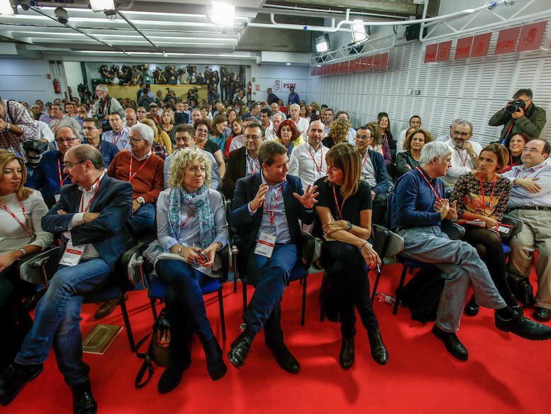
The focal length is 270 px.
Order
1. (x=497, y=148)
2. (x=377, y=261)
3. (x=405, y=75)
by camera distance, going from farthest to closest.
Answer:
(x=405, y=75) > (x=497, y=148) > (x=377, y=261)

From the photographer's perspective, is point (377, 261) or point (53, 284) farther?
point (377, 261)

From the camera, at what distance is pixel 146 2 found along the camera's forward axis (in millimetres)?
5257

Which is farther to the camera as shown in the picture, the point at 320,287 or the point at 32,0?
the point at 32,0

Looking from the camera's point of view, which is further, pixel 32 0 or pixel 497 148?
pixel 32 0

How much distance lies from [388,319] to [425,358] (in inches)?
16.4

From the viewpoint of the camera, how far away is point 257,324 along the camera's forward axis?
1.76 metres

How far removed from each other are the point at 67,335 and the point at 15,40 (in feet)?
42.4

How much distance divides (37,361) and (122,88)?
561 inches

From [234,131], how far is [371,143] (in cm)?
235

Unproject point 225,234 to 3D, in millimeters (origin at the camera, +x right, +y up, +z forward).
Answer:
(-376, -208, 2071)

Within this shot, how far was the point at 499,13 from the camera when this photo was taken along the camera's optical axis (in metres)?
4.42

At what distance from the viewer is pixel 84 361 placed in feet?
6.42

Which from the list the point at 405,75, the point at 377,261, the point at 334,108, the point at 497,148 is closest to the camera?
the point at 377,261

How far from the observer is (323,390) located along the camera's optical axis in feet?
5.82

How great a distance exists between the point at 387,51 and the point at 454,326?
23.3 ft

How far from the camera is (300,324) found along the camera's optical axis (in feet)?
7.61

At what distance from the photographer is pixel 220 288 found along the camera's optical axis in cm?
193

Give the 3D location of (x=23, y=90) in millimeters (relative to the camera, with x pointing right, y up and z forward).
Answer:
(-11146, 5147, 12055)

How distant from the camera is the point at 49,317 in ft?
5.10

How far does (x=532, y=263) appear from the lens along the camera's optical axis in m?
2.58

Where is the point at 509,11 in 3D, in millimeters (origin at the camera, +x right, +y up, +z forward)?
(3621, 3020, 4293)

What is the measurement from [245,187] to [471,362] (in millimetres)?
2089
